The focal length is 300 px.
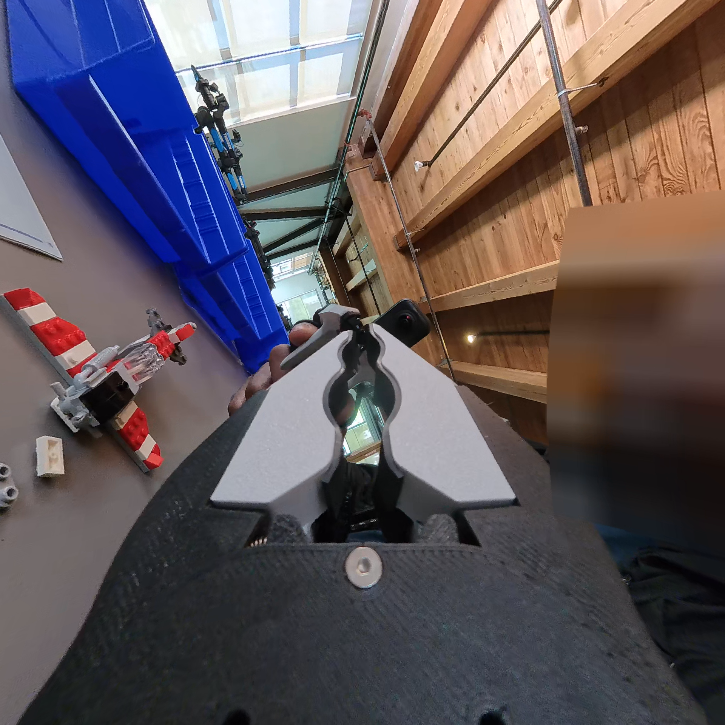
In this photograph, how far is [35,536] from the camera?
0.112 metres

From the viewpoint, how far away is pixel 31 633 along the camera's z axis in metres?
0.099

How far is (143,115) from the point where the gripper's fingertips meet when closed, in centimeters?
56.9

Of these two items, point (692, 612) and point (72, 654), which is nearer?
point (72, 654)

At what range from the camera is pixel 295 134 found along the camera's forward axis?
432.3cm

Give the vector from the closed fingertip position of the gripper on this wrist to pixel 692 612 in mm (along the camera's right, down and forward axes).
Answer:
(219, 182, 50)

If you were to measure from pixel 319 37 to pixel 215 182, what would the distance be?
401.9cm

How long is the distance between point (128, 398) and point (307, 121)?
5203 millimetres

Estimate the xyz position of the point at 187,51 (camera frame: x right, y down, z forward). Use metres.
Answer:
(-1.578, -2.797, 2.736)

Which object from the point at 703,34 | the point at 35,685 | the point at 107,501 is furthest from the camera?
the point at 703,34

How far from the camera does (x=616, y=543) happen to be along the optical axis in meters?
0.257

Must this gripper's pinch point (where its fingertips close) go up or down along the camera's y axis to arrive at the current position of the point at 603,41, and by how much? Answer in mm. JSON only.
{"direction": "up", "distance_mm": 1835}

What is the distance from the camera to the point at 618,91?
201.6 centimetres

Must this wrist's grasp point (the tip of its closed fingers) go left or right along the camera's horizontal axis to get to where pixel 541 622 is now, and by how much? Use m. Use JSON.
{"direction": "right", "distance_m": 0.026}

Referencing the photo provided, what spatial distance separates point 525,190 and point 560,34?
3.367ft

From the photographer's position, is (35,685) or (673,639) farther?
(673,639)

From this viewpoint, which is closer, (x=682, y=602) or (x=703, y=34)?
(x=682, y=602)

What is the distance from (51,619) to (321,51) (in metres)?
4.632

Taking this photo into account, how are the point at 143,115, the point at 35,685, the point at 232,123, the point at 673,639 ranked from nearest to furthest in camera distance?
the point at 35,685
the point at 673,639
the point at 143,115
the point at 232,123

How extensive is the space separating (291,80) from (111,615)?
476.5 cm

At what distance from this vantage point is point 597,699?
0.038 metres

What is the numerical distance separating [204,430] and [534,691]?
31.9cm

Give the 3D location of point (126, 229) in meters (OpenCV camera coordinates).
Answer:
(-0.241, -0.136, 0.311)

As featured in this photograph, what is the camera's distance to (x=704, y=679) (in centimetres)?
17.9

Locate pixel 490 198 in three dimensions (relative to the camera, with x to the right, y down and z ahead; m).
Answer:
(1.413, -1.809, 3.362)

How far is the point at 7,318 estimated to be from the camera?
0.136 meters

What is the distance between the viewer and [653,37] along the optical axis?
5.355ft
